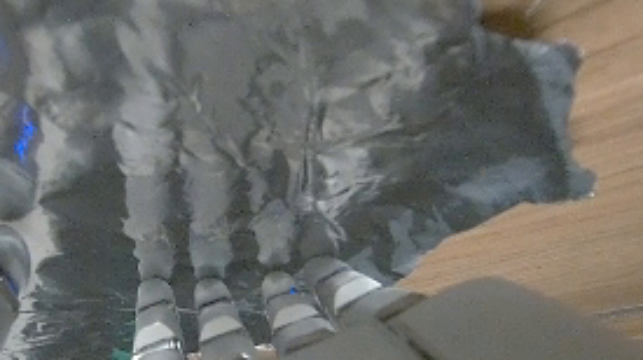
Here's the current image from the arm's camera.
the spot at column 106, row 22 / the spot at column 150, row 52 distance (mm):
9
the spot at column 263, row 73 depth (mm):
95
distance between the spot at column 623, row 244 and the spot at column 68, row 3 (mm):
217
